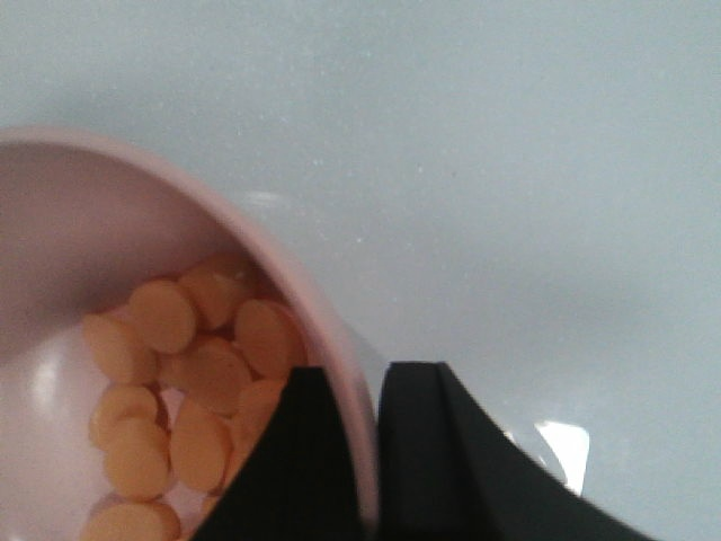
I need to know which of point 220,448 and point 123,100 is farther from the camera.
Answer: point 123,100
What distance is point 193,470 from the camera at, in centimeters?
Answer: 14.8
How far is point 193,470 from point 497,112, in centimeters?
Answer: 12.7
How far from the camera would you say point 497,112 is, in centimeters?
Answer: 15.4
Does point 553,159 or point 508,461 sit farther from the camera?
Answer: point 553,159
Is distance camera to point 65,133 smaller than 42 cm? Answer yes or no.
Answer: yes
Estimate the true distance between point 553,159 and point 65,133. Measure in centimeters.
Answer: 14.4
